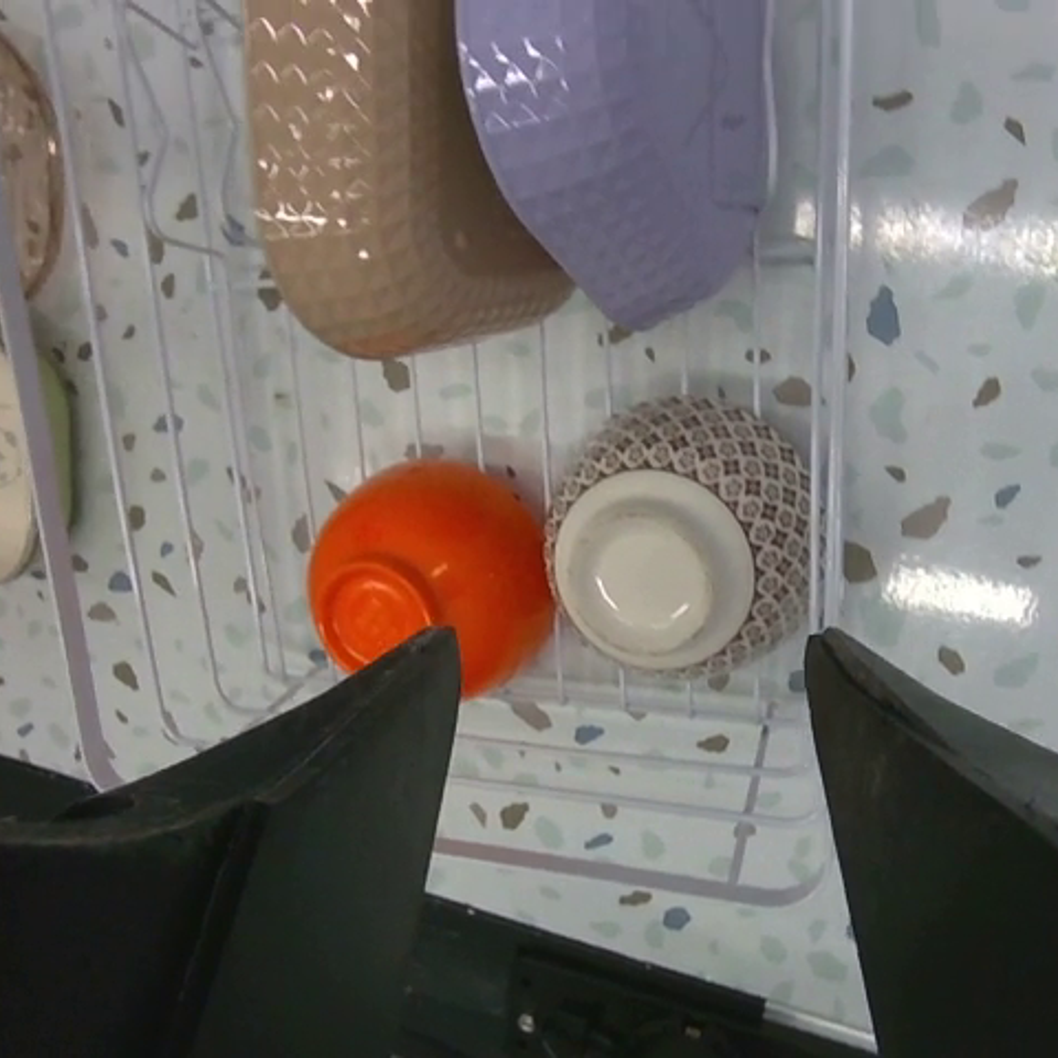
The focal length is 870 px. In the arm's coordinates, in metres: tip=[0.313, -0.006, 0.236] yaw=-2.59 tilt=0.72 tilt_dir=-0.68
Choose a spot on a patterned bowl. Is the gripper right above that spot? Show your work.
Patterned bowl: at (679, 512)
Where the gripper would land: (768, 500)
Offset right in the image ≈ -0.027 m
Offset up in the image ≈ -0.002 m
Image right, in the arm's axes = (cos(yaw), sin(yaw)) = (cos(-2.59), sin(-2.59)) = (-0.852, -0.524)
Image up, in the arm's axes = (-sin(yaw), cos(yaw)) = (0.524, -0.852)
Move = offset right × image right + offset up × image up = -0.027 × (-0.852, -0.524) + (-0.002) × (0.524, -0.852) = (0.022, 0.016) m
Goal = tip + move = (0.313, -0.006) + (0.022, 0.016) = (0.335, 0.010) m
Length of the move = √(0.022² + 0.016²) = 0.027 m
Lined up (within 0.02 m)? 0.027 ≥ 0.02, so no
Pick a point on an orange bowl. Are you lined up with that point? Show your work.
Orange bowl: at (430, 545)
Where the gripper would land: (768, 500)
Offset right in the image ≈ -0.130 m
Offset up in the image ≈ -0.023 m
Image right, in the arm's axes = (cos(yaw), sin(yaw)) = (cos(-2.59), sin(-2.59)) = (-0.852, -0.524)
Image up, in the arm's axes = (-sin(yaw), cos(yaw)) = (0.524, -0.852)
Move = offset right × image right + offset up × image up = -0.130 × (-0.852, -0.524) + (-0.023) × (0.524, -0.852) = (0.099, 0.088) m
Goal = tip + move = (0.313, -0.006) + (0.099, 0.088) = (0.412, 0.082) m
Length of the move = √(0.099² + 0.088²) = 0.132 m
Lined up (within 0.02 m)? 0.132 ≥ 0.02, so no
